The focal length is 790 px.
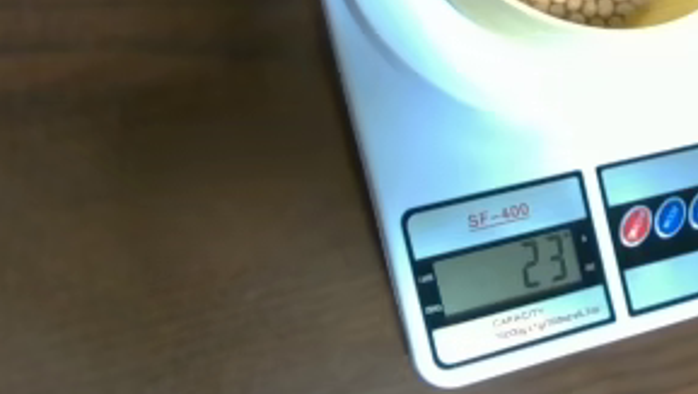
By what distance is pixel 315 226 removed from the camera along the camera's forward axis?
0.282 meters

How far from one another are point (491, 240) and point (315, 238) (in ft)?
0.204

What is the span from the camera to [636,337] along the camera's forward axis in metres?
0.282

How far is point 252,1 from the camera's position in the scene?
11.75 inches

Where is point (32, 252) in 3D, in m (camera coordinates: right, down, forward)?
(-0.102, 0.019, 0.272)

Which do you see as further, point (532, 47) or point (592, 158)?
point (592, 158)

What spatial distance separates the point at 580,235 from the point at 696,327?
0.214ft

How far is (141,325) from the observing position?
270 mm

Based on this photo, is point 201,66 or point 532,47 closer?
point 532,47

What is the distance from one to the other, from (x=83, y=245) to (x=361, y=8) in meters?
0.121

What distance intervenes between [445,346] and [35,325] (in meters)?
0.133

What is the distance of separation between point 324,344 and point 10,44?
0.484ft

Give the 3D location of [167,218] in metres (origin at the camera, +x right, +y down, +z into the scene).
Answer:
(-0.060, 0.008, 0.278)

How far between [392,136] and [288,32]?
61mm

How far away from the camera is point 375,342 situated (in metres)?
0.274

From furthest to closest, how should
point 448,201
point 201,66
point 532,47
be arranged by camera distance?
point 201,66 → point 448,201 → point 532,47

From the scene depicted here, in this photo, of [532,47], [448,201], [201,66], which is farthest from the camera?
[201,66]

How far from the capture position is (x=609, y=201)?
271 millimetres

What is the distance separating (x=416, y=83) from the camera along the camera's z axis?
0.271 metres

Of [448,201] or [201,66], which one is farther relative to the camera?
[201,66]

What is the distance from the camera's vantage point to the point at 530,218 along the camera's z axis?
267 mm

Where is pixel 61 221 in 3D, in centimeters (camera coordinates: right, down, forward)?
(-9.4, 0.9, 27.5)

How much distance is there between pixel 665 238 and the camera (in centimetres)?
27.3
